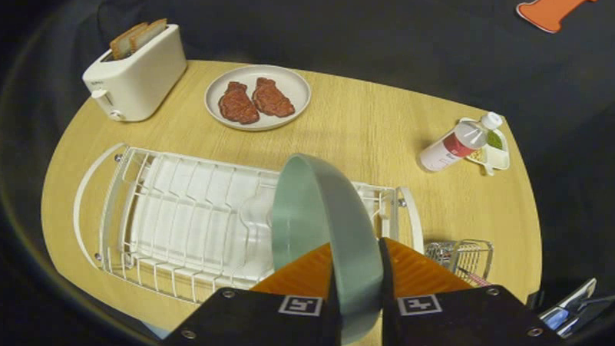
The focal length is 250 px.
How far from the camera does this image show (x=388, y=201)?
37.3cm

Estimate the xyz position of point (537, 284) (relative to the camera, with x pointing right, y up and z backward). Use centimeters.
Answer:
(50.8, -32.3, -34.0)

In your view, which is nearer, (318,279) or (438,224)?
(318,279)

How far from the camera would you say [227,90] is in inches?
17.36

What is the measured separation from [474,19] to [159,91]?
68.9 cm

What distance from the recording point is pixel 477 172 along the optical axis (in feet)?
1.50

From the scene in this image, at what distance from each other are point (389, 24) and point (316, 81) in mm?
225

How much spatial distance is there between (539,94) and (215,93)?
897 millimetres

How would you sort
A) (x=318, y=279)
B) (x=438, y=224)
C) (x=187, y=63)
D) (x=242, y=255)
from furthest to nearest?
(x=187, y=63) → (x=438, y=224) → (x=242, y=255) → (x=318, y=279)

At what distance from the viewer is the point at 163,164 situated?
375mm

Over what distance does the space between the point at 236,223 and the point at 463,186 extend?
0.43 metres

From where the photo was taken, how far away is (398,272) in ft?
0.32

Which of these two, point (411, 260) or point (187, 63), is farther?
point (187, 63)

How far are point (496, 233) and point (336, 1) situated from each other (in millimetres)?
655

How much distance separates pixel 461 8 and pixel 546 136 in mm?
718

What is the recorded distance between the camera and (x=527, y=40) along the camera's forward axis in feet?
1.17

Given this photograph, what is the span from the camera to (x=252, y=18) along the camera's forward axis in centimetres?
46.8

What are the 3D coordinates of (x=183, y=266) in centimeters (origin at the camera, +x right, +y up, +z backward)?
(-18.9, -15.8, -31.8)

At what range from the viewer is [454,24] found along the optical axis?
396 millimetres

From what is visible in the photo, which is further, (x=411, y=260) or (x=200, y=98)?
(x=200, y=98)

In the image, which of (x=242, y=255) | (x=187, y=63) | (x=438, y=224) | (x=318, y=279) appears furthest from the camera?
(x=187, y=63)

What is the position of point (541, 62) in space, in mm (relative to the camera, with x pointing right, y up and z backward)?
(629, 348, -397)

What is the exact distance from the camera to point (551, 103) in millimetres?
505
